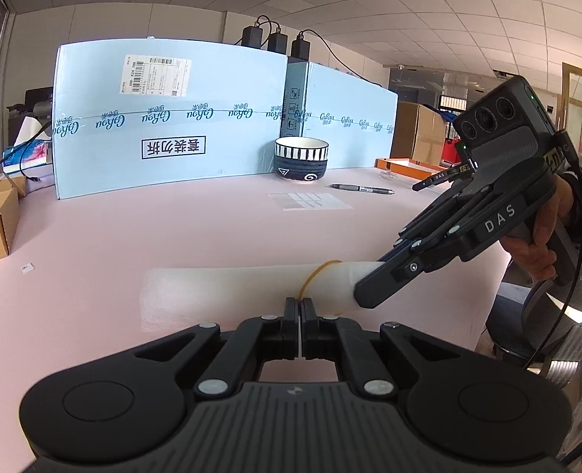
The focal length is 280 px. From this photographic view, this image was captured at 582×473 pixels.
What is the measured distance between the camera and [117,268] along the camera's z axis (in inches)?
8.81

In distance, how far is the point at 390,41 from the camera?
3.976 metres

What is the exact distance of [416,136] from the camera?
1093 mm

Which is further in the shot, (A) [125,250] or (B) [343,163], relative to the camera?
(B) [343,163]

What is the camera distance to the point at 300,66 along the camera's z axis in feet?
1.976

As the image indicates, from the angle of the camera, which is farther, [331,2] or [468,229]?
[331,2]

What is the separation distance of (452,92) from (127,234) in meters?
6.553

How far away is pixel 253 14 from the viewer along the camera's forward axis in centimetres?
352.9

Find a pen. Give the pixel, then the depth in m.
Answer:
(362, 188), 0.566 m

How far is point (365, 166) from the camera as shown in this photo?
35.18 inches

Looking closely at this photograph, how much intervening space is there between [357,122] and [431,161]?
735 millimetres

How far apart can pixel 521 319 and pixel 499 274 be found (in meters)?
0.450

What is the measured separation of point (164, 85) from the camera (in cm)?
42.4

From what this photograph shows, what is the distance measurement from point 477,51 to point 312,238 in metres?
5.053

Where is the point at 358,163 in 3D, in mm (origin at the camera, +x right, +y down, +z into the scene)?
(214, -231, 860)

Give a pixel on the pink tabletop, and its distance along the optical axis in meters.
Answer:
[180,237], 0.297 meters

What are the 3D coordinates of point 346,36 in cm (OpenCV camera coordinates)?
(101.2, -367.3, 418.2)

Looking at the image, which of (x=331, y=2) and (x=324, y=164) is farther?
(x=331, y=2)

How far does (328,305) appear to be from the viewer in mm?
172
